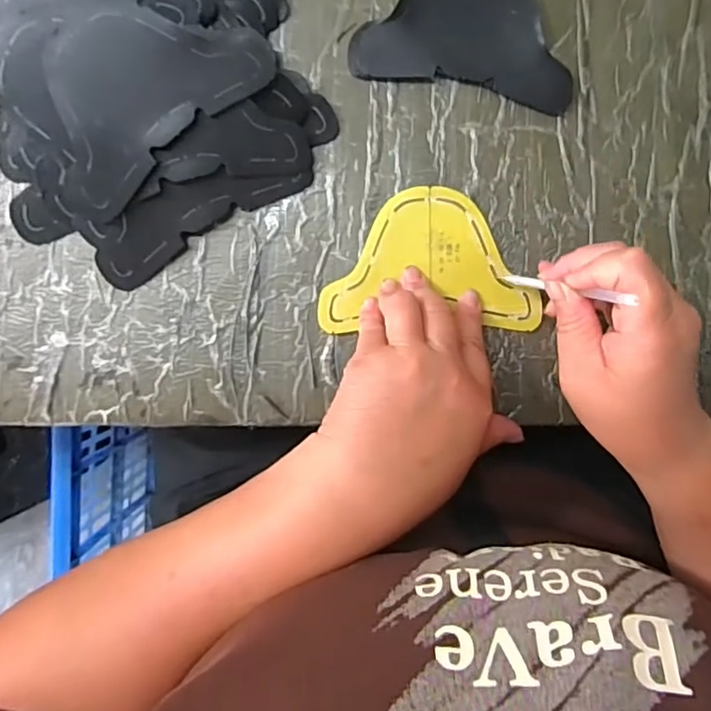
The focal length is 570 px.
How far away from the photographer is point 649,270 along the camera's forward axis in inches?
9.59

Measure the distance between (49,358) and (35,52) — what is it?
174 millimetres

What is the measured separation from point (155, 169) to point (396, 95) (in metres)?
0.15

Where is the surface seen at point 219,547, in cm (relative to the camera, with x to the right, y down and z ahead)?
(-6.1, 8.7, 29.9)

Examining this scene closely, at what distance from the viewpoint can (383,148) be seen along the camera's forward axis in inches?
13.75

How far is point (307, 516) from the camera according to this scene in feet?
0.94

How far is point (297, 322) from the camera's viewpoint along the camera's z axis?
1.184 ft

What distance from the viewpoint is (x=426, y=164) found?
0.35 meters

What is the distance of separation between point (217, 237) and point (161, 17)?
12.7cm

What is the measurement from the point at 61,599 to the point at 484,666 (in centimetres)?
20.5

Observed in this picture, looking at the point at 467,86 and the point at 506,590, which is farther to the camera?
the point at 467,86

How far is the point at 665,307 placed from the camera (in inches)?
9.62

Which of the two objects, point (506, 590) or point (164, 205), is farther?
point (164, 205)

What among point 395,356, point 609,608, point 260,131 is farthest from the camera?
point 260,131

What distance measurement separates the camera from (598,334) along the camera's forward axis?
279mm

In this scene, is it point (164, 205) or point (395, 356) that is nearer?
point (395, 356)

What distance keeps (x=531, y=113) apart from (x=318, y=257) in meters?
0.17

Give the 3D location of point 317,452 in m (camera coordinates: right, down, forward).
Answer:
(-0.016, 0.045, 0.296)

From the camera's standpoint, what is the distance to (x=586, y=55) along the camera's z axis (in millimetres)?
334

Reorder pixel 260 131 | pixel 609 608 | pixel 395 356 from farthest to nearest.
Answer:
pixel 260 131
pixel 395 356
pixel 609 608

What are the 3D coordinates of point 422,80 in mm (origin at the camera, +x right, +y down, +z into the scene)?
(43, -177, 344)

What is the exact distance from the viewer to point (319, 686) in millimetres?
237

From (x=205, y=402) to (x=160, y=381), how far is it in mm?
29
